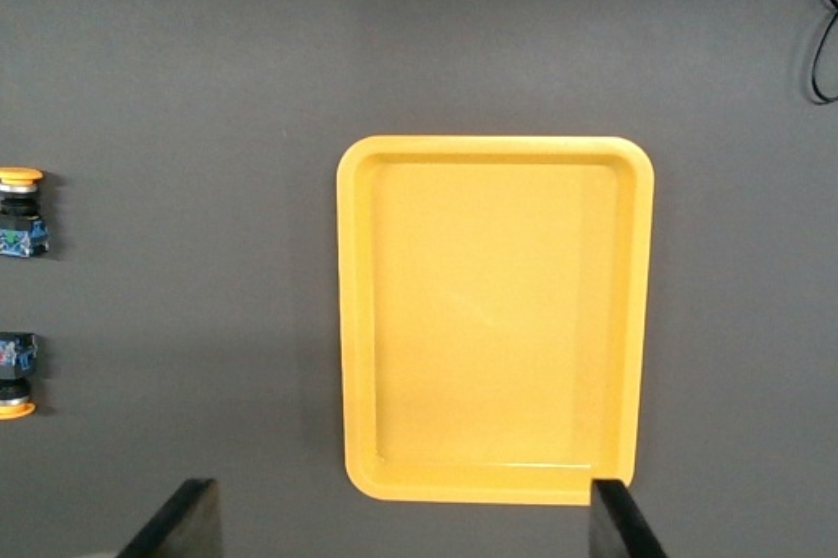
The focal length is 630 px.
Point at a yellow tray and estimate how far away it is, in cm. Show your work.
Location: (495, 316)
Edge pixels: (492, 503), (496, 137)
Span in the image = √((496 - 492)² + (503 - 137)²) = 366 px
True span ≈ 33.3 cm
Distance from the camera = focal length × true span / span in the image = 630 × 33.3 / 366 = 57.3 cm
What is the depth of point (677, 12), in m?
0.517
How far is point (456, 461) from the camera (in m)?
0.605
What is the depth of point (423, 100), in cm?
54.3
